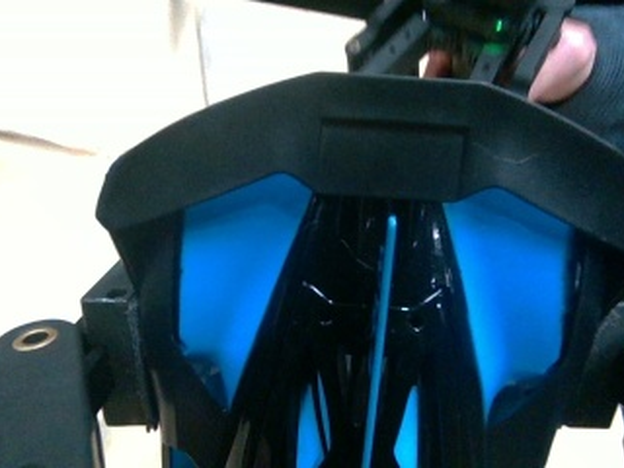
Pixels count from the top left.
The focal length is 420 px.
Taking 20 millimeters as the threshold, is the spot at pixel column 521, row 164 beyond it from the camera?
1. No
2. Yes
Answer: 2. Yes
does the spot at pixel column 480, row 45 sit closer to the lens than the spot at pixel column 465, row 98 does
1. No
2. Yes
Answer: 1. No
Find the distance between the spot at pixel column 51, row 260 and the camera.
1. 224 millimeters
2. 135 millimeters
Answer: 1. 224 millimeters
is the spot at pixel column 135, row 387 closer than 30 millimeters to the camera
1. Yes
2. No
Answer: 2. No
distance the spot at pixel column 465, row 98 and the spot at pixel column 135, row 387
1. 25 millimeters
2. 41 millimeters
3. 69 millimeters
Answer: 3. 69 millimeters
